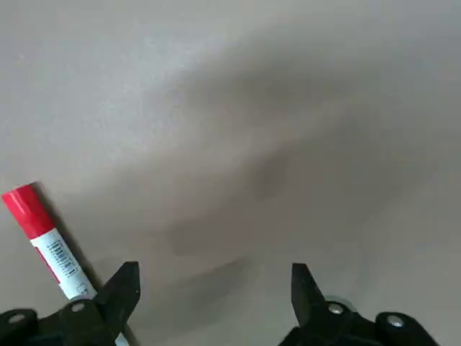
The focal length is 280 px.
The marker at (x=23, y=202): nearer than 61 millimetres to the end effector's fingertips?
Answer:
no
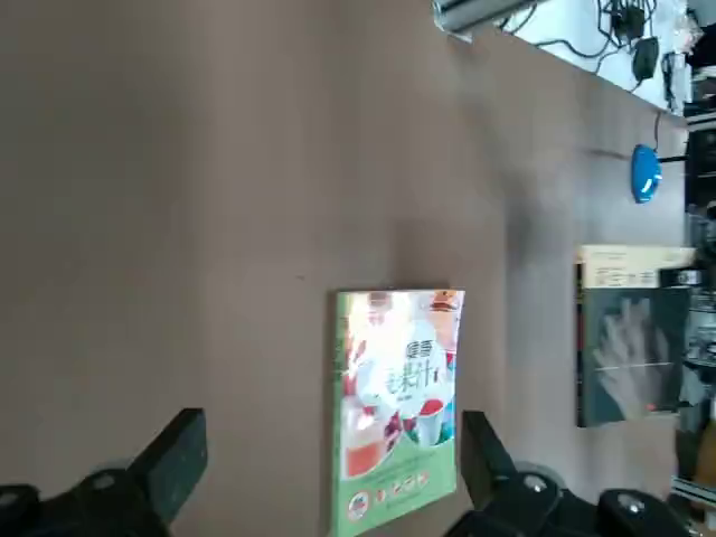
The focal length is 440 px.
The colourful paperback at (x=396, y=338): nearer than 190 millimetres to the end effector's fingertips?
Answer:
no
